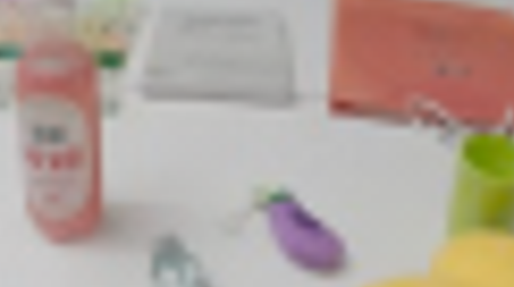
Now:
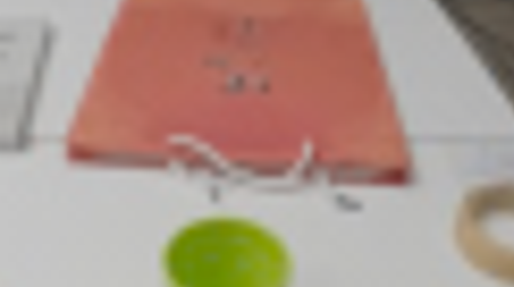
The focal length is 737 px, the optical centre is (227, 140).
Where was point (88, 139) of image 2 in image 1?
[347, 96]
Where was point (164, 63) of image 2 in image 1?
[384, 49]
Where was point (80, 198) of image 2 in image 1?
[348, 138]
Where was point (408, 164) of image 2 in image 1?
out of view
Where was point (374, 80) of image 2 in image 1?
out of view
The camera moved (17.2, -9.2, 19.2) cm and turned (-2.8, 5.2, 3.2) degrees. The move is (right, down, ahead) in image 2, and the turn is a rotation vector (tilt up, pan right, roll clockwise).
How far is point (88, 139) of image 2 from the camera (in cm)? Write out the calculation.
In image 1: (347, 96)
Lens distortion: small
Without the rotation = (347, 96) rotated by (2.8, -5.2, -3.2) degrees = (276, 56)
Disparity in x = 276 - 88 = 188 px
Pixels from centre = 276 - 227 = 49 px
Depth = (focal length × move right - pixels from centre × move ahead) / disparity = (737 × 17.2 - 49 × 19.2) / 188 = (12676.4 - 940.8) / 188 = 11735.6 / 188 = 62.4 cm
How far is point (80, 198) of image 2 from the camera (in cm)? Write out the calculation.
In image 1: (348, 138)
Lens distortion: small
Without the rotation = (348, 138) rotated by (2.8, -5.2, -3.2) degrees = (279, 97)
Disparity in x = 279 - 80 = 199 px
Pixels from centre = 279 - 227 = 52 px
Depth = (focal length × move right - pixels from centre × move ahead) / disparity = (737 × 17.2 - 52 × 19.2) / 199 = (12676.4 - 998.4) / 199 = 11678 / 199 = 58.7 cm
